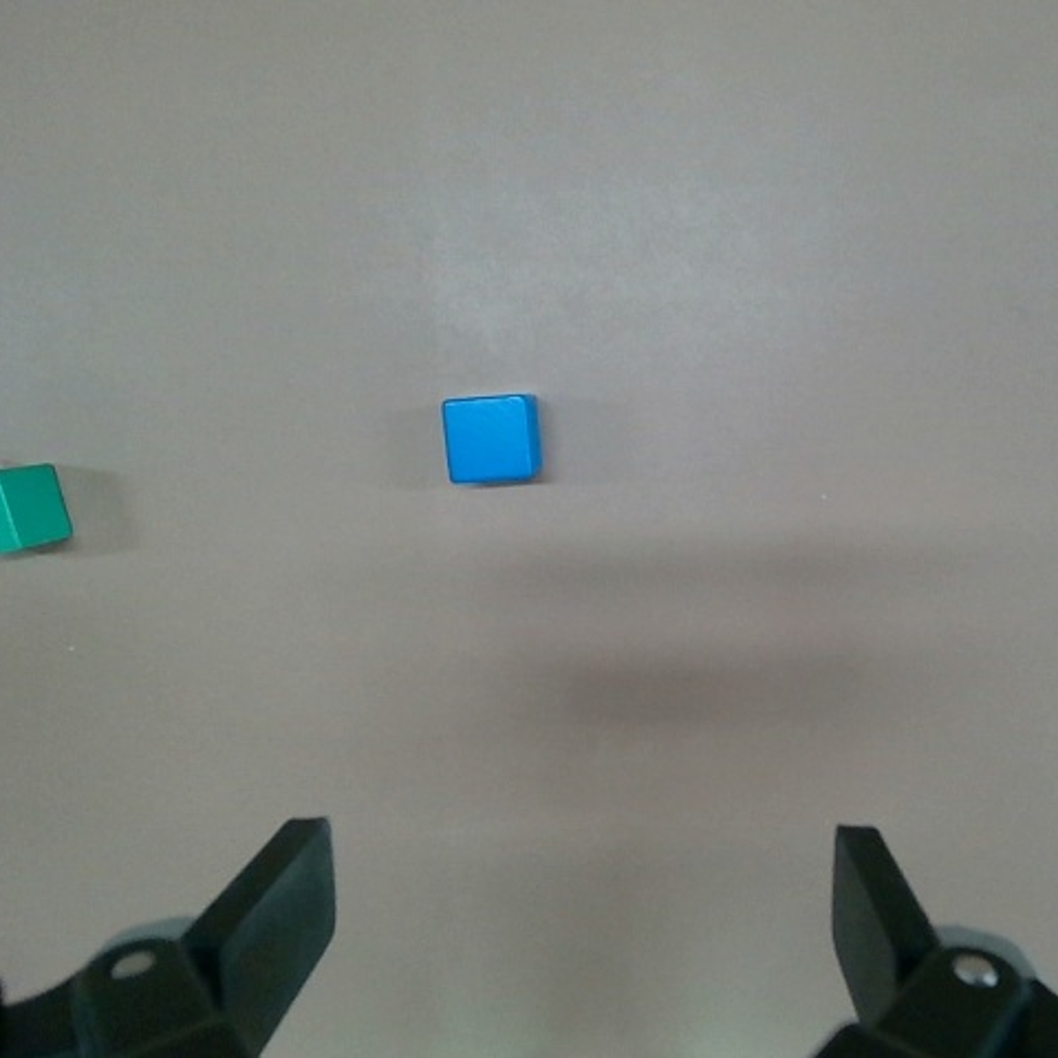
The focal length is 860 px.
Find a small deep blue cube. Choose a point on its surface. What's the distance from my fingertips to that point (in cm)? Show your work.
Where the fingertips would meet: at (590, 843), depth ~ 16.4 cm
Small deep blue cube: at (492, 430), depth ~ 50.5 cm
Forward = object depth - fingertip depth = 50.5 - 16.4 = 34.1 cm
Right of the fingertips ~ -8.0 cm
Down from the fingertips ~ -12.0 cm
Distance = sqrt(forward**2 + right**2 + down**2) = sqrt(34.1**2 + (-8.0)**2 + (-12.0)**2) = 37.0 cm
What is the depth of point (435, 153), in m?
0.523
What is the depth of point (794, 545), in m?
0.562
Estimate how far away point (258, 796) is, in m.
0.594
